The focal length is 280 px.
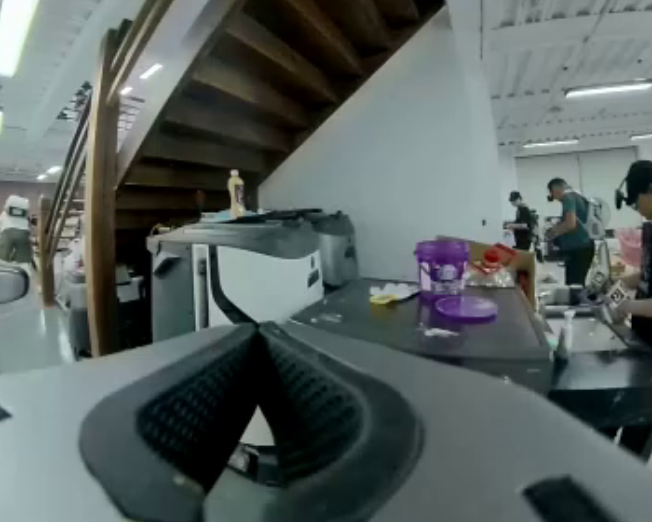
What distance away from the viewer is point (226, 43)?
0.986 metres

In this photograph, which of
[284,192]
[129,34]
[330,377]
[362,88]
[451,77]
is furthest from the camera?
[284,192]

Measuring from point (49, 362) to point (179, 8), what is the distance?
2.660 meters

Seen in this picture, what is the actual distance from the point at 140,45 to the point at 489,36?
251.9 centimetres

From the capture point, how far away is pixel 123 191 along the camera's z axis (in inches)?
60.18

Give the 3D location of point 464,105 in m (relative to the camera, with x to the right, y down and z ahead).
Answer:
(0.968, -0.960, 1.654)

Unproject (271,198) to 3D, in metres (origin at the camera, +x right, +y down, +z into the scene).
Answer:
(-0.464, -0.530, 2.354)

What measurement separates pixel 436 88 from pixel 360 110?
1.839 feet

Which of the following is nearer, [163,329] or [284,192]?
[163,329]

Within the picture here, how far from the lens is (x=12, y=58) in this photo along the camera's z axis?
2.719ft

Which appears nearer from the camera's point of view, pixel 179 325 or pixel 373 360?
pixel 373 360

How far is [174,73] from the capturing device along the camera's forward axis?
3.172 feet

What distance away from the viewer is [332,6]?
114.6cm

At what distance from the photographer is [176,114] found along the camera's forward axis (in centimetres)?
117.4

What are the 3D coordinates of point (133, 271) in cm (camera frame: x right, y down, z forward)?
(-146.4, 14.7, 188.5)

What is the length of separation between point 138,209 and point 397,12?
2.281 m

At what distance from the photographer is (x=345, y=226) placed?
1.757 metres

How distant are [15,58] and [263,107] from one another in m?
1.911

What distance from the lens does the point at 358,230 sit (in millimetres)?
2100

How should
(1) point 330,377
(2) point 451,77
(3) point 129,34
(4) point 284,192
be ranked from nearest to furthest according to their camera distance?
(1) point 330,377, (3) point 129,34, (2) point 451,77, (4) point 284,192

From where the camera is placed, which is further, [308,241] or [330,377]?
[308,241]

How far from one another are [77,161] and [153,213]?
757mm

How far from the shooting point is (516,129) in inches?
161.95
